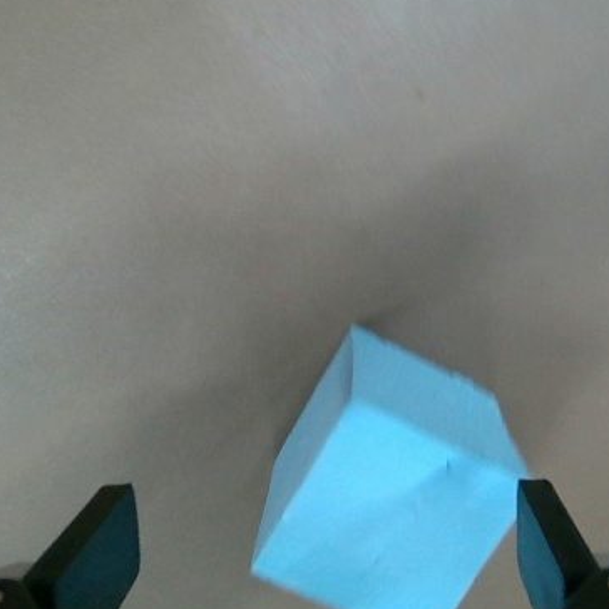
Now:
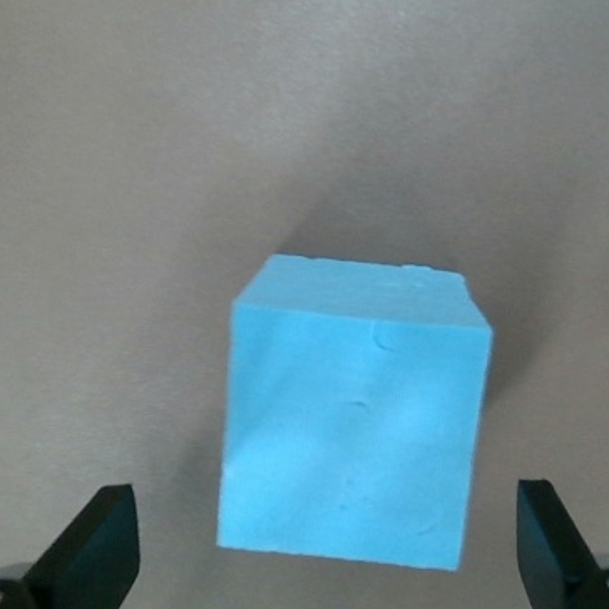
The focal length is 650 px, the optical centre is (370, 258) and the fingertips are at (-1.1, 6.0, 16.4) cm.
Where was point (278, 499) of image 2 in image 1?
[317, 550]
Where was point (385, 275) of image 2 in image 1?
[445, 386]
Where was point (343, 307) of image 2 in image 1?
[422, 418]
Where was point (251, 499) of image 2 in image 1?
[295, 544]
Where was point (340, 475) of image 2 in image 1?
[374, 546]
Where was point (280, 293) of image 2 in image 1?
[377, 391]
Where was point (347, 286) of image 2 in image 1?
[422, 394]
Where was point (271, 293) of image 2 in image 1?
[371, 389]
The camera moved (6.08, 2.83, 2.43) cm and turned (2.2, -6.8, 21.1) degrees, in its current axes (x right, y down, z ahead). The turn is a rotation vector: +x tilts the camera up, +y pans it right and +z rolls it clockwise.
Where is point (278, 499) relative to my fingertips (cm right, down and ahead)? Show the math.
In image 1: (317, 550)
Lens distortion: small
Without the rotation = (317, 550) rotated by (-2.2, 6.8, -21.1) degrees = (508, 568)
Shift in x = 508 − 278 = 230 px
Pixels from centre = 508 − 370 = 138 px
Depth = (focal length × move right − pixels from centre × move ahead) / shift = (650 × 6.08 − 138 × 2.43) / 230 = (3952 − 335.34) / 230 = 3616.66 / 230 = 15.7 cm
Right of the camera = (x − centre x) × depth / focal length = (278 − 370) × 15.7 / 650 = -2.2 cm
Down from the camera = (y − centre y) × depth / focal length = (499 − 258) × 15.7 / 650 = 5.8 cm
From the fingertips = (right, down, depth) − fingertips = (-2.2, 5.8, 15.7) − (-1.1, 6.0, 16.4) = (-1.1, -0.2, -0.7) cm
Would closing now pinch that exact spot? yes
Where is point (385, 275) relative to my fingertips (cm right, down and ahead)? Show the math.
In image 1: (445, 386)
Lens distortion: small
Without the rotation = (445, 386) rotated by (-2.2, 6.8, -21.1) degrees = (571, 364)
Shift in x = 571 − 385 = 186 px
Pixels from centre = 571 − 370 = 201 px
Depth = (focal length × move right − pixels from centre × move ahead) / shift = (650 × 6.08 − 201 × 2.43) / 186 = (3952 − 488.43) / 186 = 3463.57 / 186 = 18.6 cm
Right of the camera = (x − centre x) × depth / focal length = (385 − 370) × 18.6 / 650 = 0.4 cm
Down from the camera = (y − centre y) × depth / focal length = (275 − 258) × 18.6 / 650 = 0.5 cm
From the fingertips = (right, down, depth) − fingertips = (0.4, 0.5, 18.6) − (-1.1, 6.0, 16.4) = (1.5, -5.5, 2.2) cm
Would closing now pinch that exact spot? no
